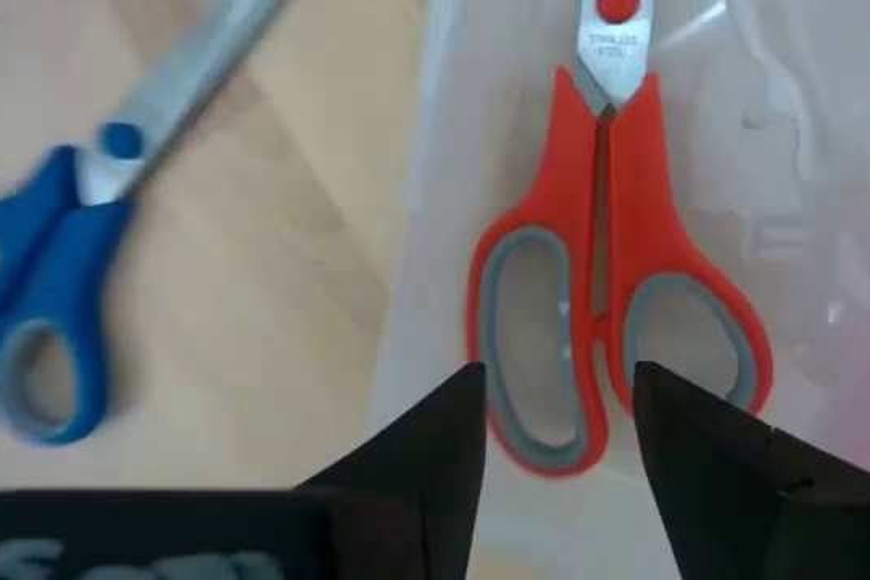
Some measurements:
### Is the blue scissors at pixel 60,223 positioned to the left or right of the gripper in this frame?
left

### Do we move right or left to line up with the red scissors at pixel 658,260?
right

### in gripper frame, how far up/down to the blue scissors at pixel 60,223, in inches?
0.9 in up

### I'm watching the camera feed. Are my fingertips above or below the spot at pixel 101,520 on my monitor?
above

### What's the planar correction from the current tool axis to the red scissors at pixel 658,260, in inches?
1.0 in right, then 0.8 in up

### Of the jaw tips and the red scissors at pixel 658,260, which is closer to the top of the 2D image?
the red scissors at pixel 658,260

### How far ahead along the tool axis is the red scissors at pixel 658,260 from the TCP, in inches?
0.8 in

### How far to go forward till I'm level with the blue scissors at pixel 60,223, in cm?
5.0 cm

